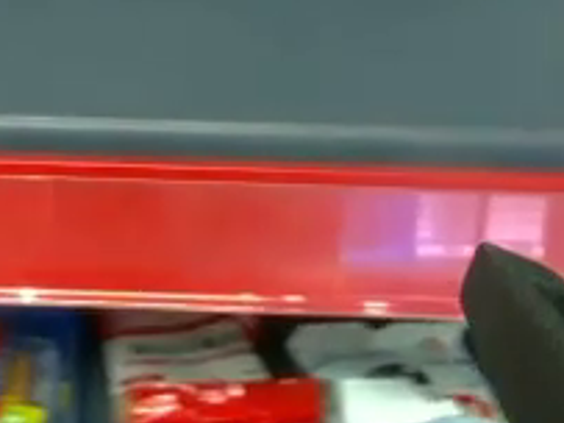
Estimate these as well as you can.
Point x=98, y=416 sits 58.2 centimetres from the camera.
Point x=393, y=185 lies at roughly 24.4 centimetres from the camera.
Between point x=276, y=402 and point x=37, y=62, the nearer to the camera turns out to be point x=37, y=62.
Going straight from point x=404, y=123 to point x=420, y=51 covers 3.5 centimetres.
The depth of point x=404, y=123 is 25.3 centimetres.
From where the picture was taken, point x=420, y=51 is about 27.9 centimetres away.
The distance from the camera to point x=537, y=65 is 28.2 centimetres.
